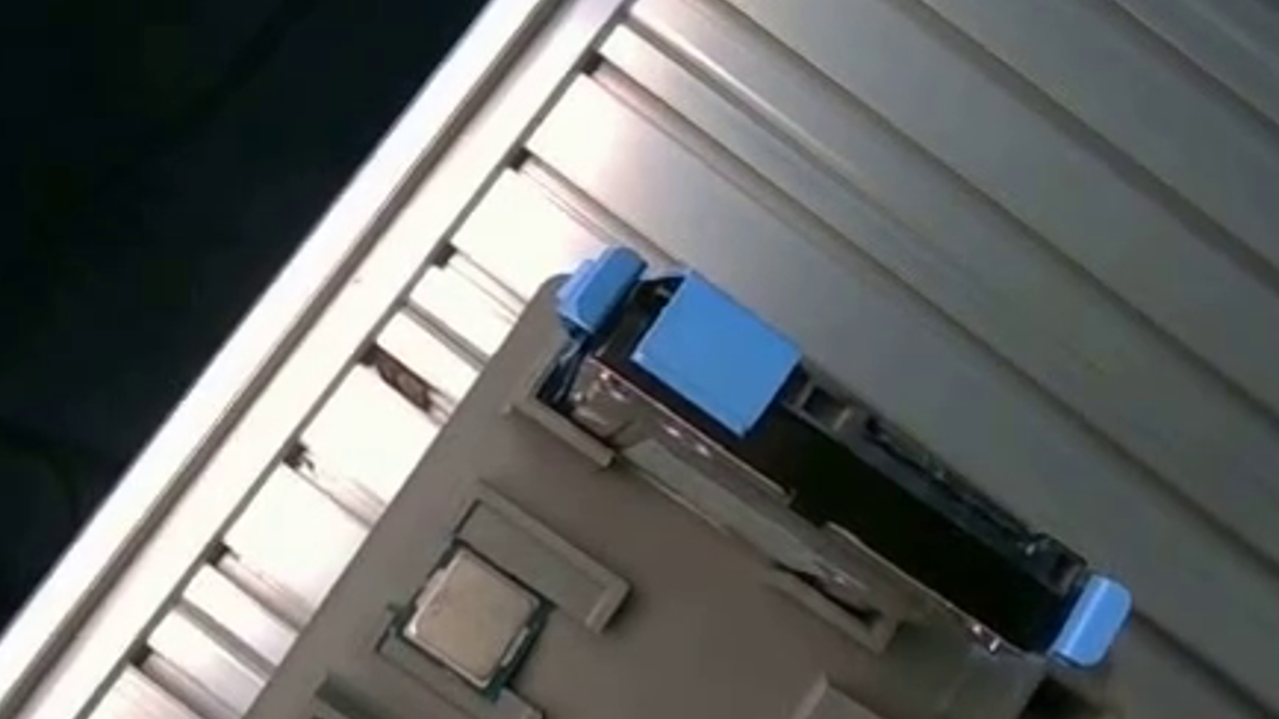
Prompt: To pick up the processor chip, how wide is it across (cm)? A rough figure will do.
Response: approx. 3 centimeters

